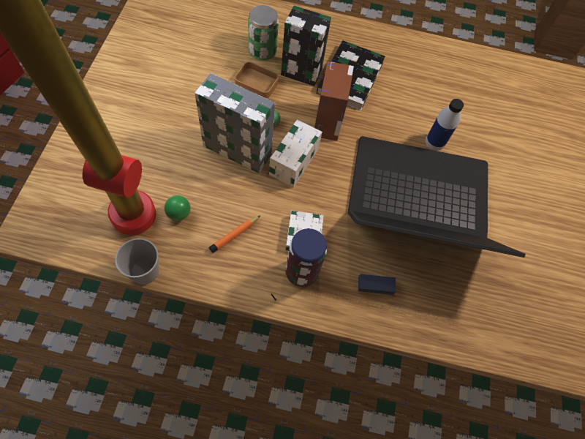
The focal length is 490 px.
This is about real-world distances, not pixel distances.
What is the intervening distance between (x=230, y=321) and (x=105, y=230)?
0.96 metres

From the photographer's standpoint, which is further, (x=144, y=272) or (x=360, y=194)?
(x=360, y=194)

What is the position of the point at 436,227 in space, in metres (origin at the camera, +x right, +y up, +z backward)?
(0.326, -0.019, -1.101)

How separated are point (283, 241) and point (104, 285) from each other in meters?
1.17

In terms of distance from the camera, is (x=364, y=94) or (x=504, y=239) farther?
(x=364, y=94)

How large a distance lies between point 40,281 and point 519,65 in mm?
1879

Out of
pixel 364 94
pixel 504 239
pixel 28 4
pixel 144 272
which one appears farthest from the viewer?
pixel 364 94

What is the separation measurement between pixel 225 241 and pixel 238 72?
47.5cm

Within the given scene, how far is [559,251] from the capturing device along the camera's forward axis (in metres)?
1.12

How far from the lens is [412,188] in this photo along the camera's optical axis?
3.789 ft

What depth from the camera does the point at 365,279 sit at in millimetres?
1037

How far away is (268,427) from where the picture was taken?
5.818ft

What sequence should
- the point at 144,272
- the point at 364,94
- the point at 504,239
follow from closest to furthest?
the point at 144,272 < the point at 504,239 < the point at 364,94

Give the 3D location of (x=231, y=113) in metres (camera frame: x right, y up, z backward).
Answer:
(-0.126, 0.219, -1.002)

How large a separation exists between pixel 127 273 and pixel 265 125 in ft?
1.37

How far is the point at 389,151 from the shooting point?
119.9cm

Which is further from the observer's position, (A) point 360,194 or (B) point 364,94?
(B) point 364,94

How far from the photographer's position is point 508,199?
1.18m

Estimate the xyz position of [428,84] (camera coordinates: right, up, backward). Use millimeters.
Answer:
(369, 367, -1320)

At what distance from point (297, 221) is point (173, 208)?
0.882ft

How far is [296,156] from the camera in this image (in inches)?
43.22

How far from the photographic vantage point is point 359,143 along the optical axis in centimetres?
120.2

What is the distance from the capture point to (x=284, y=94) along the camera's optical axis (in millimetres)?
1268
